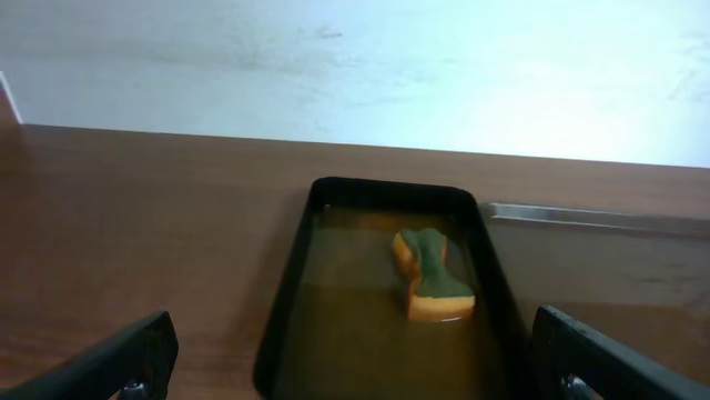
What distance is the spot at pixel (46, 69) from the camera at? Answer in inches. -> 22 in.
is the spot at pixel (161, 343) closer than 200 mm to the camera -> Yes.
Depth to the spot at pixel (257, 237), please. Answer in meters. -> 0.40 m.
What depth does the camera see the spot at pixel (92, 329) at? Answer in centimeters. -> 29 cm.
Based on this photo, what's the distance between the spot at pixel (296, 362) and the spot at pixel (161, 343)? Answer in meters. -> 0.20 m.
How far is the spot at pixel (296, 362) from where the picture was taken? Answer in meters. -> 0.27 m.
